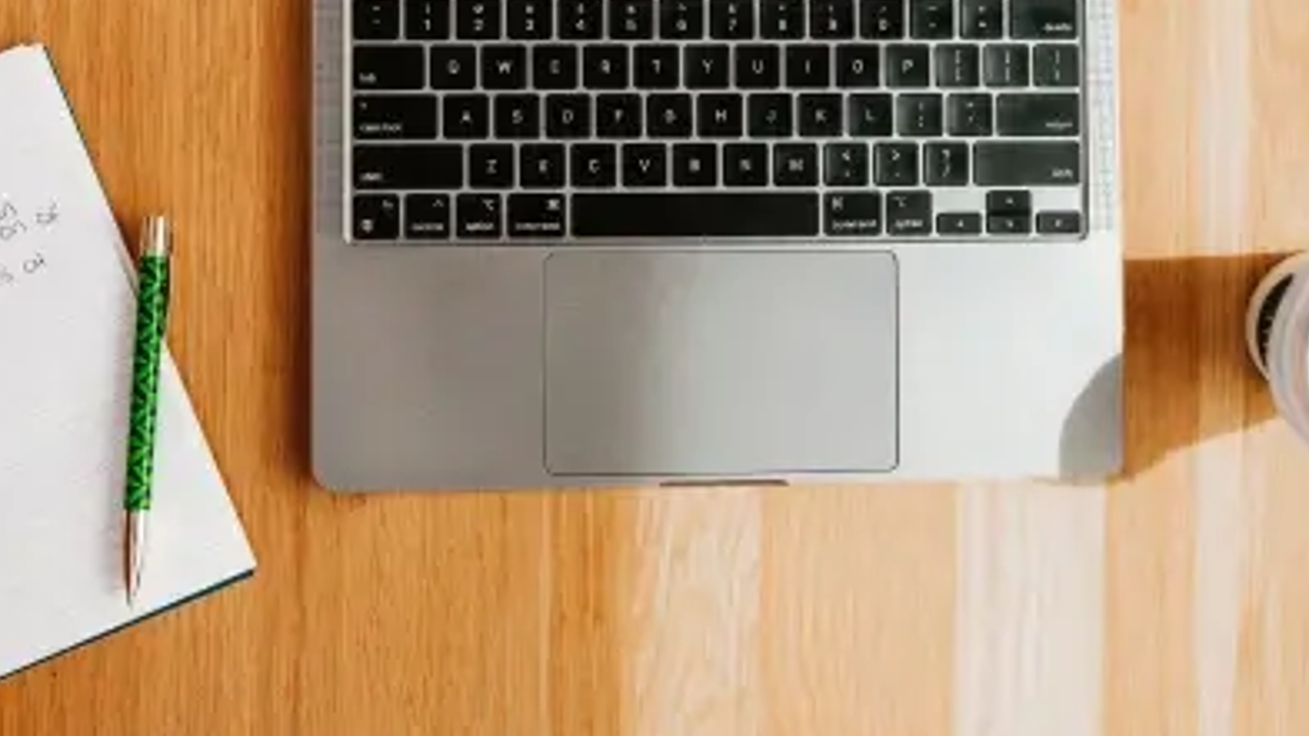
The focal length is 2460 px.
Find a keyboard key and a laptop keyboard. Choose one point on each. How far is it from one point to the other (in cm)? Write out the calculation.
Keyboard key: at (694, 214), depth: about 90.0 cm
Laptop keyboard: at (714, 101), depth: about 89.8 cm
Offset across the image: about 4.2 cm
Depth offset = 90.0 - 89.8 = 0.2 cm
Total distance = sqrt(offset across the image^2 + depth offset^2) = sqrt(4.2^2 + 0.2^2) = 4.2 cm
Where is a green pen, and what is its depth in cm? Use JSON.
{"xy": [144, 391], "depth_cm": 89.4}
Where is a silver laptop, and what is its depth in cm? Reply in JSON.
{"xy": [721, 18], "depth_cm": 89.9}
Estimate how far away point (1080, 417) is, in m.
0.902
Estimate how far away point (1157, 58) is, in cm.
92.3
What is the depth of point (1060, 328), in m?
0.901
